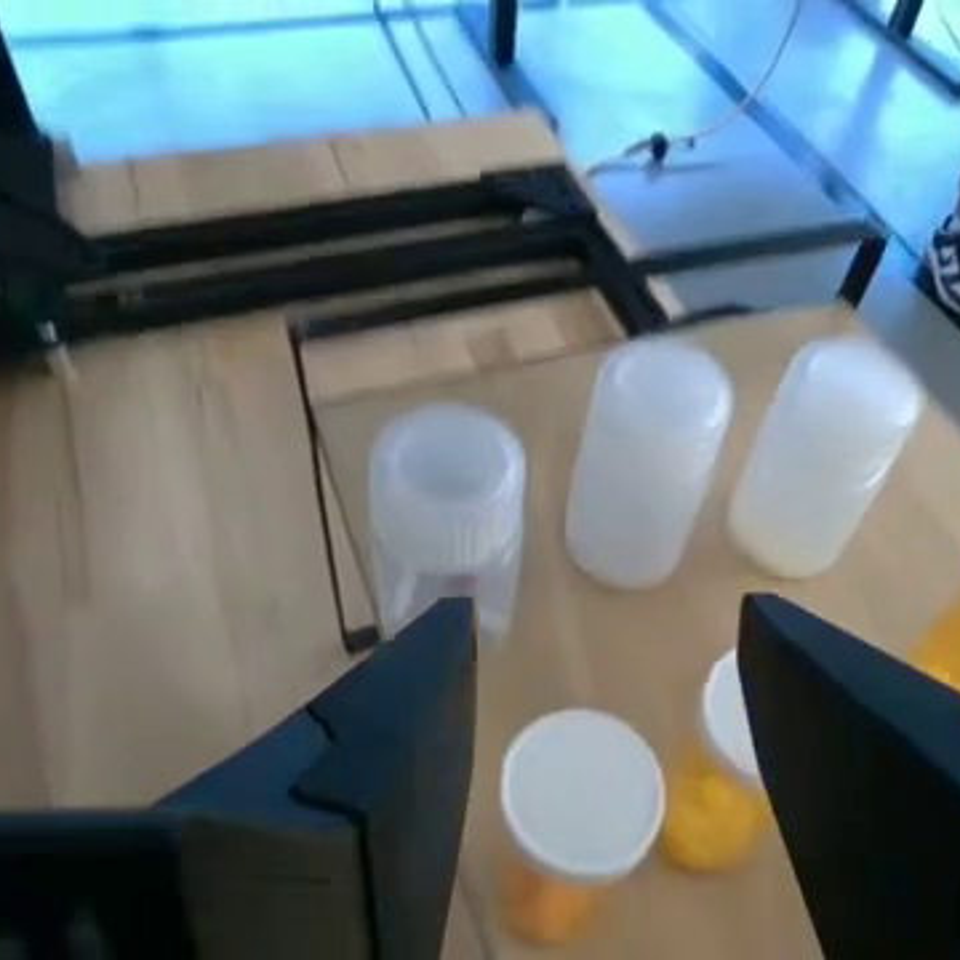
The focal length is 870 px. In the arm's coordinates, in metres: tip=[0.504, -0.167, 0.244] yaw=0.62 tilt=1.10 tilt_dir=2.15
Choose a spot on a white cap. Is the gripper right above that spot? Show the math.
White cap: pixel (580, 772)
Going straight down, the gripper lands at: (586, 755)
Offset right in the image ≈ 0.000 m
Offset up in the image ≈ -0.002 m
Image right, in the arm's axes = (cos(yaw), sin(yaw)) = (cos(0.62), sin(0.62)) = (0.814, 0.581)
Image up, in the arm's axes = (-sin(yaw), cos(yaw)) = (-0.581, 0.814)
Move = offset right × image right + offset up × image up = 0.000 × (0.814, 0.581) + (-0.002) × (-0.581, 0.814) = (0.001, -0.002) m
Goal = tip + move = (0.504, -0.167) + (0.001, -0.002) = (0.505, -0.169) m
Distance to move = √(0.001² + (-0.002)²) = 0.002 m
Lined up (within 0.02 m)? 0.002 < 0.02, so yes
